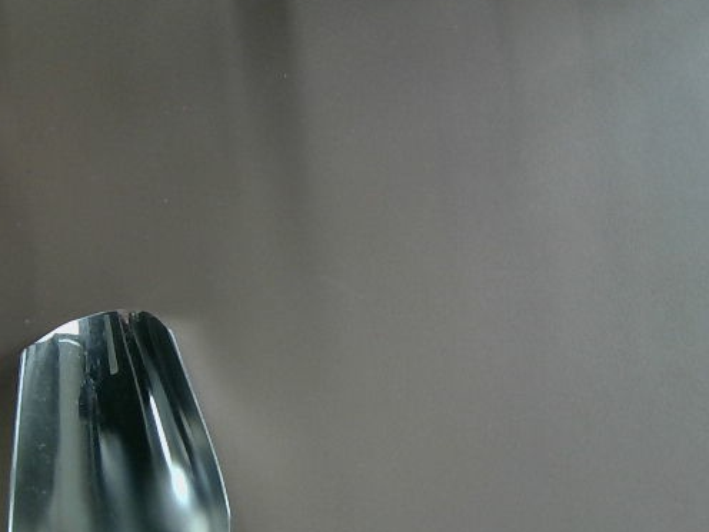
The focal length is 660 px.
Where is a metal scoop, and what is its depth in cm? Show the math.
Location: (116, 498)
Edges: (10, 482), (223, 482)
Size in pixels = 223 - 10 = 213 px
Real size: about 9.3 cm
Distance from the camera = focal length * real size / size in pixels = 660 * 9.3 / 213 = 28.8 cm
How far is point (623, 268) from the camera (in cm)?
32.2
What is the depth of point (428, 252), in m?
0.320
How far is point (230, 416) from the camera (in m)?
0.322
